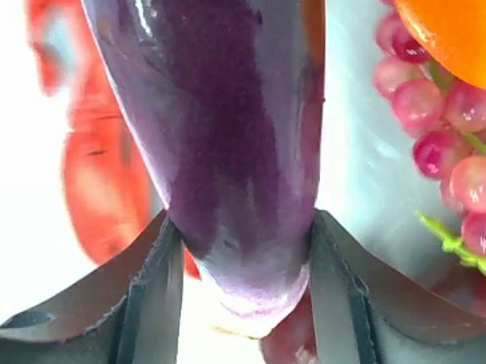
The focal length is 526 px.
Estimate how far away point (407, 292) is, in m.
0.086
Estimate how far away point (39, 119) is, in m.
0.287
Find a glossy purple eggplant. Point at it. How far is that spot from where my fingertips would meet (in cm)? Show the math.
Where the fingertips would meet: pixel (246, 219), depth ≈ 14.9 cm
Glossy purple eggplant: pixel (201, 26), depth ≈ 7.6 cm
Ahead = object depth − fingertip depth = 7.6 − 14.9 = -7.3 cm
Right of the fingertips ≈ -0.6 cm
Down from the fingertips ≈ -3.8 cm
Distance = √(ahead² + right² + down²) = √((-7.3)² + (-0.6)² + (-3.8)²) = 8.3 cm
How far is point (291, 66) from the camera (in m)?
0.089
